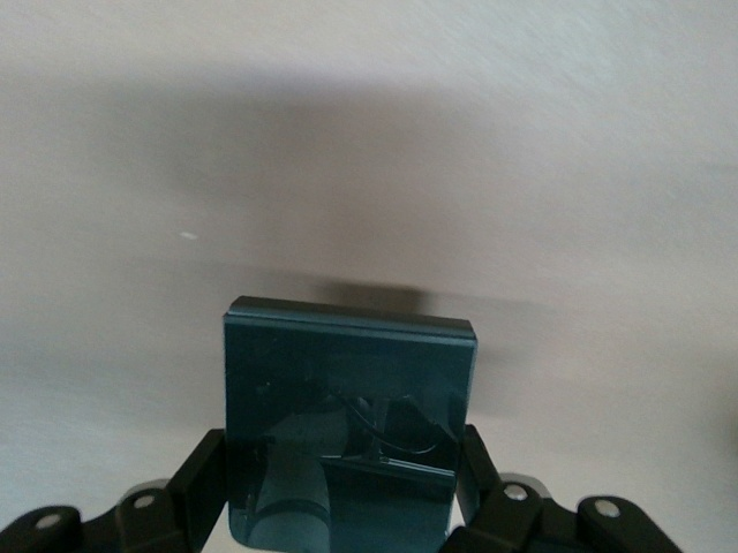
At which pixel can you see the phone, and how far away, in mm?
[347, 422], 127 mm

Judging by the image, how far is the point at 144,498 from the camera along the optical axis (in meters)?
0.108

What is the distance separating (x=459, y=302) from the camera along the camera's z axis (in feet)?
0.536

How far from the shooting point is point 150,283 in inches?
6.57

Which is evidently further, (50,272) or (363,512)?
(50,272)

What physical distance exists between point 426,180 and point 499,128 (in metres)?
0.028

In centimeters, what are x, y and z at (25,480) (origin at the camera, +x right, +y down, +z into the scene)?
(-16.5, 9.7, 21.1)

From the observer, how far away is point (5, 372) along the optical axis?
187mm

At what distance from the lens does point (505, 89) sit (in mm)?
134

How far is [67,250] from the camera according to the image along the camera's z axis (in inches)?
6.42

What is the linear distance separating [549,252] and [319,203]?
8.1 cm

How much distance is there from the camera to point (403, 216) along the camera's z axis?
0.152 meters

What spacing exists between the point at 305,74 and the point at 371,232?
0.178 ft

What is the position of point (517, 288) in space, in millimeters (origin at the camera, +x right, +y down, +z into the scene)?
(52, 4, 160)

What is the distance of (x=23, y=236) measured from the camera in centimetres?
16.2

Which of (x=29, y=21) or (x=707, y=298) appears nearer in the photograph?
(x=29, y=21)

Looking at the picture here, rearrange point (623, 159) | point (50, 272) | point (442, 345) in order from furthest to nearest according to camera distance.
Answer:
point (50, 272) → point (623, 159) → point (442, 345)
